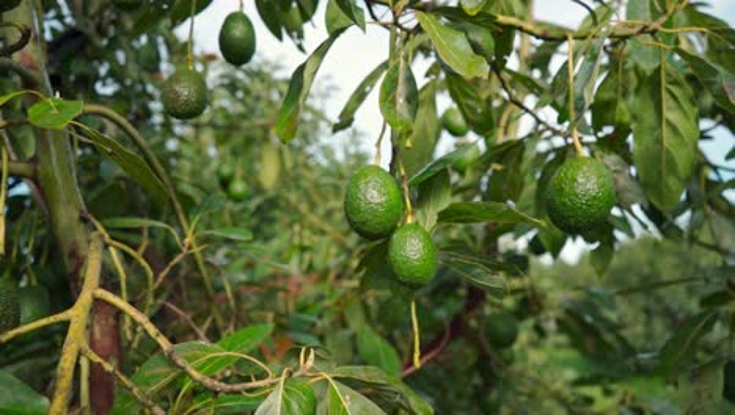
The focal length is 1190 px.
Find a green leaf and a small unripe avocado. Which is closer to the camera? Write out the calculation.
Green leaf: pixel (665, 135), depth ≈ 137.9 cm
Small unripe avocado: pixel (580, 195), depth ≈ 120.2 cm
Comparison: 120.2 < 137.9
Closer: small unripe avocado
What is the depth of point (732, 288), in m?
1.672
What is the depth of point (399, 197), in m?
1.162
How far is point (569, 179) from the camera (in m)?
1.211
